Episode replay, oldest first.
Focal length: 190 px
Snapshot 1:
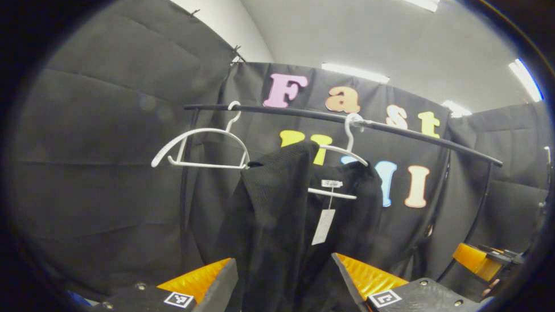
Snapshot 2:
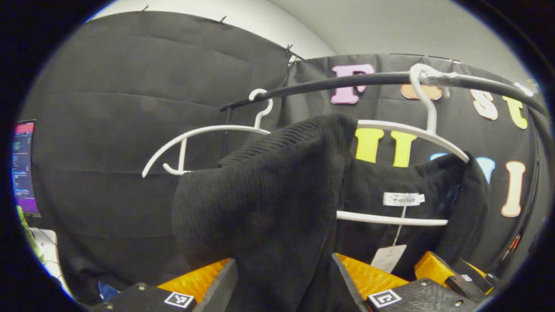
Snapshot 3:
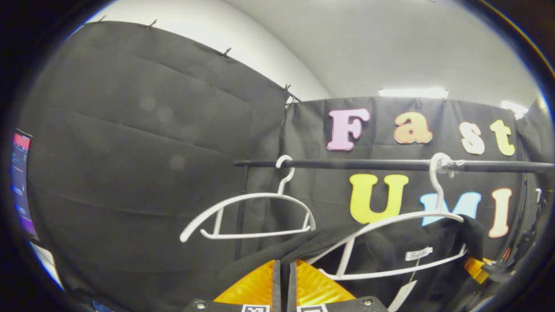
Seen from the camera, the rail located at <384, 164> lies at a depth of twenty-five centimetres.
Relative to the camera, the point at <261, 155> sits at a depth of one hundred twenty-one centimetres.
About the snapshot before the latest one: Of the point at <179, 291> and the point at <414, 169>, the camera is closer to the point at <179, 291>.
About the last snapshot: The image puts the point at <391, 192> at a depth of seventy-six centimetres.
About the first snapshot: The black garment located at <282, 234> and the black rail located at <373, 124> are thirty-two centimetres apart.
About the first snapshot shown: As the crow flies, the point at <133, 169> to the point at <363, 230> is one hundred four centimetres.
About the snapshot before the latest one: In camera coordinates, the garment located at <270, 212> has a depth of twelve centimetres.
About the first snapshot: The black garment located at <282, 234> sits twenty-seven centimetres from the camera.
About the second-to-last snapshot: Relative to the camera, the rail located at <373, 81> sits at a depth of nineteen centimetres.
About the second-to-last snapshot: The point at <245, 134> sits one hundred nine centimetres from the camera.
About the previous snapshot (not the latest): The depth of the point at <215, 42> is eighty-eight centimetres.
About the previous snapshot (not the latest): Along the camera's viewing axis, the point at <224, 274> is nine centimetres out.
